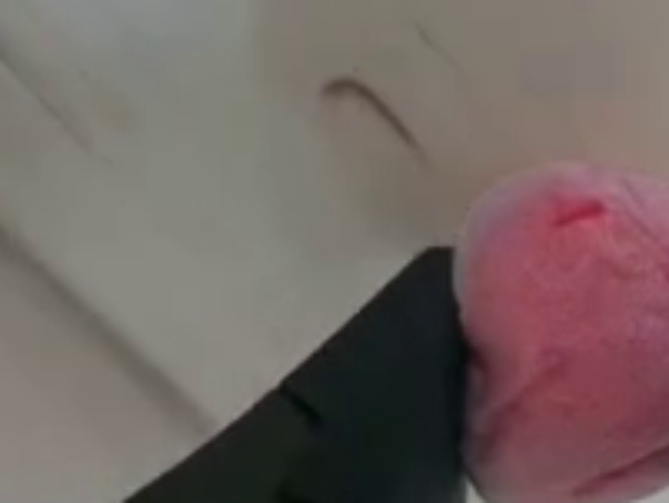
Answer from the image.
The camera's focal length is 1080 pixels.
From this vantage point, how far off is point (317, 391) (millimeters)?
about 76 mm

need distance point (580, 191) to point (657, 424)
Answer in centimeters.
about 2 cm

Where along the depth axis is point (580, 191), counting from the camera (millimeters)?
about 92 mm

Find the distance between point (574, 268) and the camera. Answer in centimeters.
about 9 cm

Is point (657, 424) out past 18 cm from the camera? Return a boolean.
false

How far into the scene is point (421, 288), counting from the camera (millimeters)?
about 94 mm

